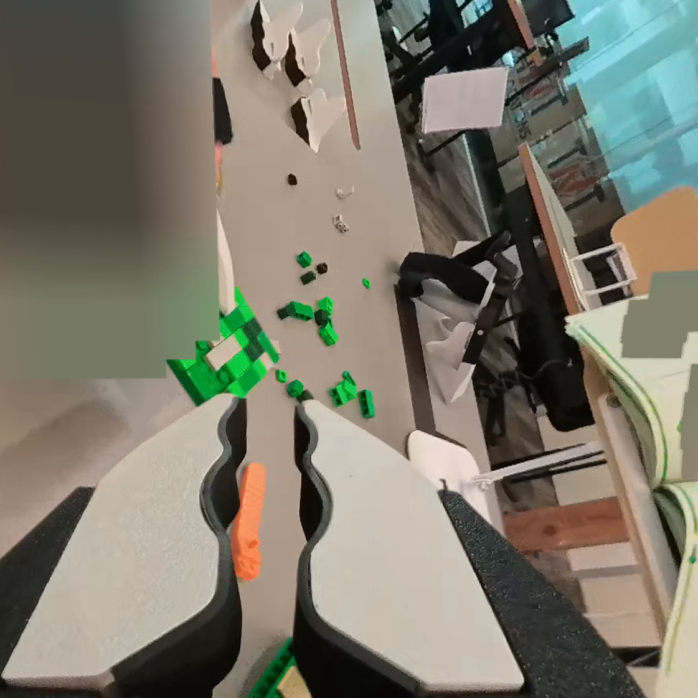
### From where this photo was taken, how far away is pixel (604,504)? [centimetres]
233

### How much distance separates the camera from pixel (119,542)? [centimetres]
7

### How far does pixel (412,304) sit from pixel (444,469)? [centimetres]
21

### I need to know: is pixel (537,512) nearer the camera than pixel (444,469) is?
No.

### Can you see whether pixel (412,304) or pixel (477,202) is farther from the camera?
pixel (477,202)

